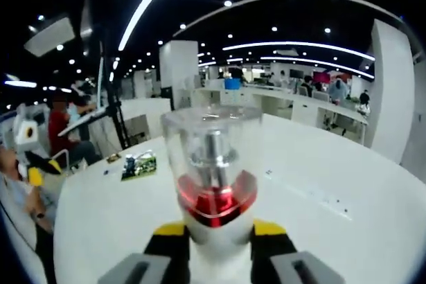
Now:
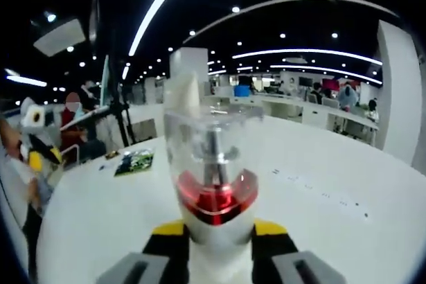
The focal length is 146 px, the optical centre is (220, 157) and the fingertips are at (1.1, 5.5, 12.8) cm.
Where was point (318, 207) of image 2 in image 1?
[307, 205]
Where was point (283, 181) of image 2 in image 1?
[276, 181]
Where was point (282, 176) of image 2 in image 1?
[275, 177]
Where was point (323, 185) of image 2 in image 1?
[314, 186]
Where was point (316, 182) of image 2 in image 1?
[307, 182]
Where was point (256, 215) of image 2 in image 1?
[255, 215]
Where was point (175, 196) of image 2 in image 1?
[176, 199]
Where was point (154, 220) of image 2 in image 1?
[155, 222]
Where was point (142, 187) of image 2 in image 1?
[145, 191]
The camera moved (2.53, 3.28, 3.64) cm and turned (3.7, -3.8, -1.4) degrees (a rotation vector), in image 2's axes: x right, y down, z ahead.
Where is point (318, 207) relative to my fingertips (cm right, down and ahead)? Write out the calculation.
Match in image 1: (307, 205)
Lens distortion: significant, but it mostly cancels in the depth
With the camera's turn undone = (307, 205) rotated by (-3.7, 3.8, 1.4) degrees = (322, 220)
Parallax in y = 220 - 207 = 13 px
Pixels from centre = 220 - 157 = 63 px
Depth = (focal length · move down - pixels from centre · move ahead) / parallax = (146 · 3.28 - 63 · 3.64) / 13 = (478.88 - 229.32) / 13 = 249.56 / 13 = 19.2 cm
Right of the camera ≈ 16.3 cm
Down from the camera ≈ 8.4 cm
From the fingertips = (right, down, depth) - fingertips = (16.3, 8.4, 19.2) - (1.1, 5.5, 12.8) = (15.2, 2.9, 6.4) cm
Between the fingers? no
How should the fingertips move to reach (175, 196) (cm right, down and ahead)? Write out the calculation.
Match in image 1: (176, 199)
Lens distortion: too large to triangulate
Estimated depth ≈ 25.4 cm
Right of the camera ≈ -8.3 cm
Down from the camera ≈ 7.2 cm
From the fingertips = (right, down, depth) - fingertips = (-8.3, 7.2, 25.4) - (1.1, 5.5, 12.8) = (-9.4, 1.7, 12.6) cm
Between the fingers? no
